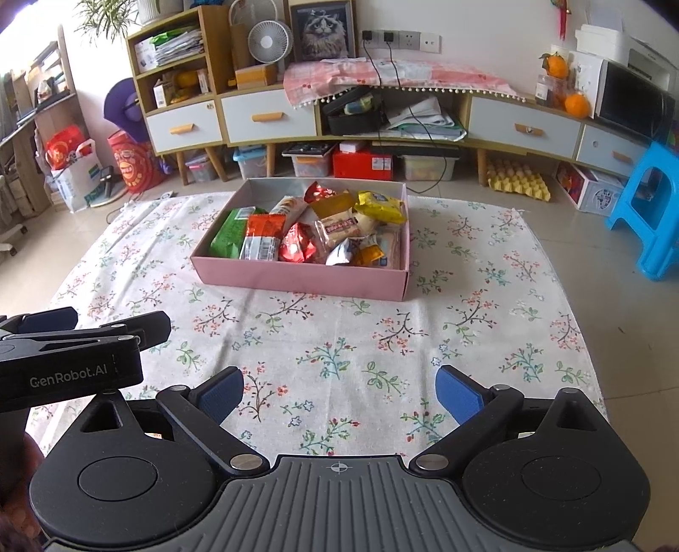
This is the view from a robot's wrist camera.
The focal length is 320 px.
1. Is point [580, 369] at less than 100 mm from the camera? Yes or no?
No
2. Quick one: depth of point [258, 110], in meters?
0.991 m
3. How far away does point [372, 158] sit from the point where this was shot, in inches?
43.0 in
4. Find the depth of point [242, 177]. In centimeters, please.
124.4 cm
